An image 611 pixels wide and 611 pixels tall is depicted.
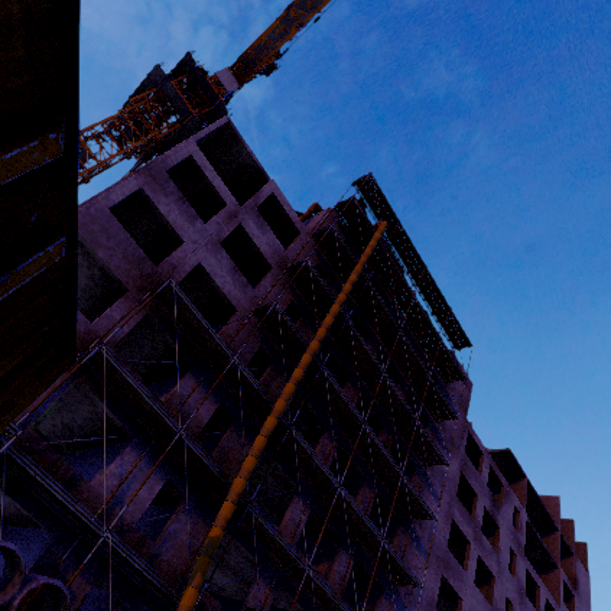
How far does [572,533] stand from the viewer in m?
50.0

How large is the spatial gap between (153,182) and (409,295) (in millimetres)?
19368

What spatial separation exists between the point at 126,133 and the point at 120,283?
23084mm

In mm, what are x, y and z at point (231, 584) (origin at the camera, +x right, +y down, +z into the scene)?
(-3857, 14403, 22475)

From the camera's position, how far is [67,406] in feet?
57.9

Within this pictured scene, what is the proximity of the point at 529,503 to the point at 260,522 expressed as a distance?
38742 mm

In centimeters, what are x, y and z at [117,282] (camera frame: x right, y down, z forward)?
(-739, -90, 1751)

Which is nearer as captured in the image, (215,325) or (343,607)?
(343,607)

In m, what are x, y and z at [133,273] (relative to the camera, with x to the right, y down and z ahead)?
(-6.90, -1.25, 17.94)

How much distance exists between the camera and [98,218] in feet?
57.5

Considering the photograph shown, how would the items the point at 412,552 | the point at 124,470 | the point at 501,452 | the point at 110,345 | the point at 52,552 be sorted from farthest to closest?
1. the point at 501,452
2. the point at 412,552
3. the point at 110,345
4. the point at 124,470
5. the point at 52,552

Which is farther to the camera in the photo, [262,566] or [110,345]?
[262,566]

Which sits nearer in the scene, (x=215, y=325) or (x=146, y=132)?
(x=215, y=325)

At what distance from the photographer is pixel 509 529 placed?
124 feet

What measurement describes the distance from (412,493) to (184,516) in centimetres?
1440

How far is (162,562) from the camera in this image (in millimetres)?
15053

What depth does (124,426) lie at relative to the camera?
15.6 m

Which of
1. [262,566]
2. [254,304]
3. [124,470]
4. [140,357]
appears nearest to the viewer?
[124,470]

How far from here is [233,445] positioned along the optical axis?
62.5ft

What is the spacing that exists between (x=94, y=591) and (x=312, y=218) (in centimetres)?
2432

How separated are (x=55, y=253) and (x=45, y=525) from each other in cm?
1506

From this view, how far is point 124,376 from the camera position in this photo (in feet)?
47.3

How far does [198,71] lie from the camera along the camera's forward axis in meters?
41.0
